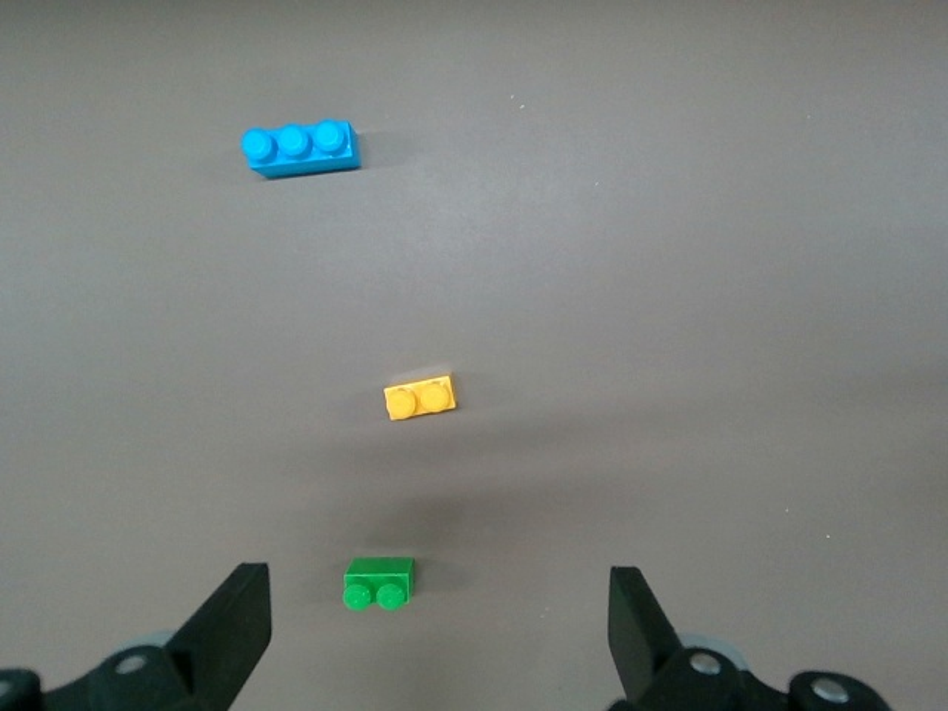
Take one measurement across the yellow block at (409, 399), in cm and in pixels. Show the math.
Real span ≈ 6.1 cm
Endpoints: (386, 404), (452, 391)
Apparent span = √((452 - 386)² + (404 - 391)²) = 67 px
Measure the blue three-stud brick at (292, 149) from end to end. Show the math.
Real span ≈ 9.9 cm
Endpoints: (244, 155), (357, 142)
Apparent span = √((357 - 244)² + (155 - 142)²) = 114 px
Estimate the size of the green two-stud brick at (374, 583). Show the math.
Real span ≈ 6.6 cm
Endpoints: (344, 583), (412, 583)
Apparent span = 412 - 344 = 68 px
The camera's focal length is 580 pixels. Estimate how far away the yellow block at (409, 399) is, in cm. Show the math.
Depth = focal length · real span / apparent span = 580 · 6.1 / 67 = 52.8 cm
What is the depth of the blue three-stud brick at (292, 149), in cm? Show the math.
Depth = focal length · real span / apparent span = 580 · 9.9 / 114 = 50.4 cm
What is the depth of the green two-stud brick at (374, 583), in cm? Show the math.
Depth = focal length · real span / apparent span = 580 · 6.6 / 68 = 56.3 cm
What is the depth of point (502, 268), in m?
0.561
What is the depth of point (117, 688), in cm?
9.7
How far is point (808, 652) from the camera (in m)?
0.611
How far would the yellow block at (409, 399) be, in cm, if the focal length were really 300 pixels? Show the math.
Depth = focal length · real span / apparent span = 300 · 6.1 / 67 = 27.3 cm
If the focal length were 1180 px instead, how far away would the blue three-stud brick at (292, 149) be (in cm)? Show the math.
Depth = focal length · real span / apparent span = 1180 · 9.9 / 114 = 102.5 cm
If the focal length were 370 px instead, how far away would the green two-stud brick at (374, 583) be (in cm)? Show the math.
Depth = focal length · real span / apparent span = 370 · 6.6 / 68 = 35.9 cm
